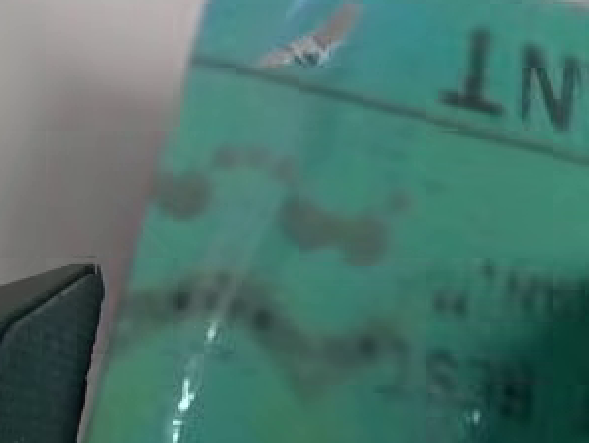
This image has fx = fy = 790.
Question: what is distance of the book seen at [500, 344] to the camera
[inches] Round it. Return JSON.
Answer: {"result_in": 4}

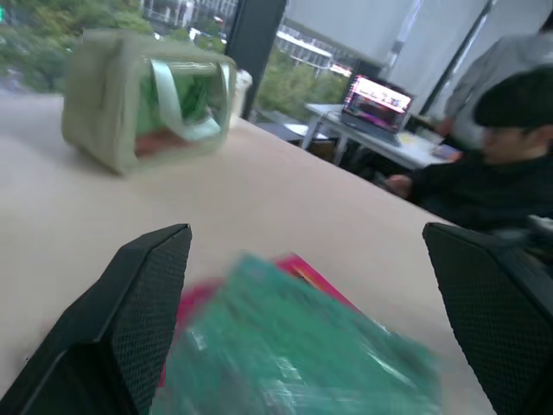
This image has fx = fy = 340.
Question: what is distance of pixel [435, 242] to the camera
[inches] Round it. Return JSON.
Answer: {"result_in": 4}

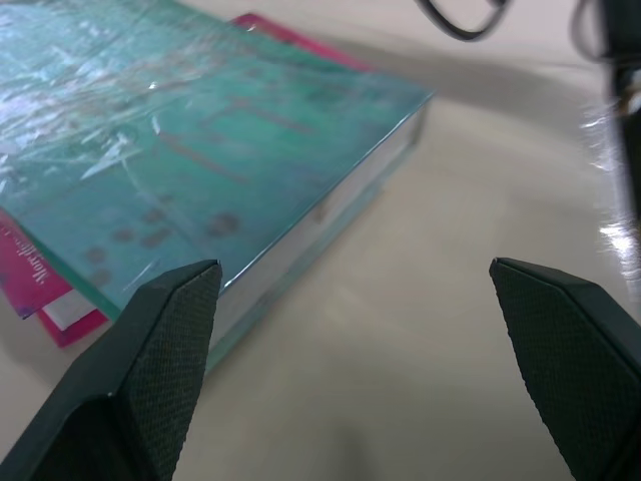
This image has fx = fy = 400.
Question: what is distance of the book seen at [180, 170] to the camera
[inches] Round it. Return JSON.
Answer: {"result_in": 6}

